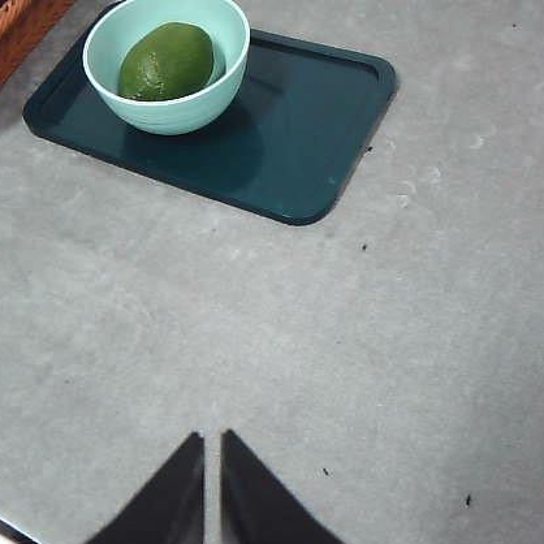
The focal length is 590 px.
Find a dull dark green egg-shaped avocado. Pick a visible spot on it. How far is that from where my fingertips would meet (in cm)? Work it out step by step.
Where the fingertips would meet: pixel (214, 451), depth ≈ 12.3 cm
Dull dark green egg-shaped avocado: pixel (168, 63), depth ≈ 41.8 cm
Forward = object depth - fingertip depth = 41.8 - 12.3 = 29.5 cm
Right of the fingertips ≈ -3.0 cm
Down from the fingertips ≈ -20.6 cm
Distance = √(forward² + right² + down²) = √(29.5² + (-3.0)² + (-20.6)²) = 36.1 cm
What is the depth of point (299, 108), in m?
0.448
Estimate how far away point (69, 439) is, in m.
0.354
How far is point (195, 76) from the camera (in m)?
0.426
